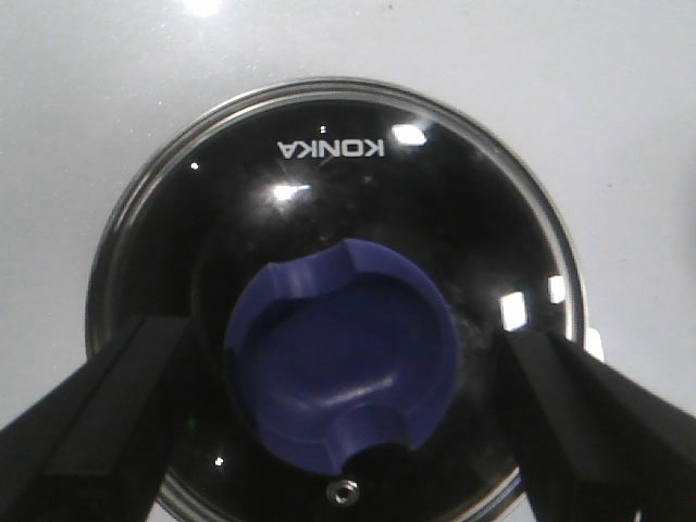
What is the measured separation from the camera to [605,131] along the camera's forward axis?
281 mm

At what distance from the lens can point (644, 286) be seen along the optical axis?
0.920 feet

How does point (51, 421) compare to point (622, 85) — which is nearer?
point (51, 421)

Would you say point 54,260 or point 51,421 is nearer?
point 51,421

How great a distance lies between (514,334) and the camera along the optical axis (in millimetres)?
101

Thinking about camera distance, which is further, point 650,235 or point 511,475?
point 650,235

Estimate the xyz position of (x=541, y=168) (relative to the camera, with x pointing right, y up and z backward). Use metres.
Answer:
(0.100, 0.036, -0.280)

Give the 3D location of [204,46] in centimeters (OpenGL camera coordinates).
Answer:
(-7.5, 9.9, -27.9)

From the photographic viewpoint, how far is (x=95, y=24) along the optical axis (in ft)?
0.916

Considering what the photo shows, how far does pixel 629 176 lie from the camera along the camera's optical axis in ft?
0.922

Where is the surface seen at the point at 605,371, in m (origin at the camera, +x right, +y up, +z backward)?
(0.040, -0.021, -0.085)

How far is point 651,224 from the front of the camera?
28.1 cm

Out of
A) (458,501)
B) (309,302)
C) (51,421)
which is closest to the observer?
(51,421)

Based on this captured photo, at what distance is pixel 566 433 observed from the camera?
0.079 m

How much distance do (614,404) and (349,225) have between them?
11.4 cm

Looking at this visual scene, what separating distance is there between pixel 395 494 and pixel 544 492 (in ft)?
0.362

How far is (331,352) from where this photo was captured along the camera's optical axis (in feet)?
0.472

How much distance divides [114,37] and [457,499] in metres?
0.268

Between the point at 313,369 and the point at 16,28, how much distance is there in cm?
25.6

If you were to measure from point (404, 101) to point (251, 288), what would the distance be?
0.091m

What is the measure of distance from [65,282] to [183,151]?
135 millimetres

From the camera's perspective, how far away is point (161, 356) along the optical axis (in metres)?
0.090

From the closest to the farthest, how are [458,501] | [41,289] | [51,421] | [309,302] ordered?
1. [51,421]
2. [309,302]
3. [458,501]
4. [41,289]
